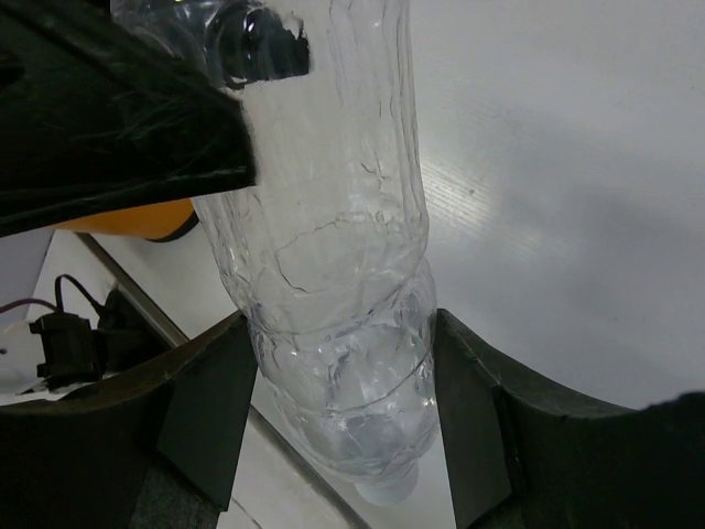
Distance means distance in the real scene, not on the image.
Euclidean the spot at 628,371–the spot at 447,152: 223 millimeters
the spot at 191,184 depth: 68 millimeters
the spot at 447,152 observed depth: 382 millimeters
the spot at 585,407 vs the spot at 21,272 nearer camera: the spot at 585,407
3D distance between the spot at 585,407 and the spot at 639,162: 306 millimeters
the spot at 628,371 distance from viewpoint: 306 millimeters
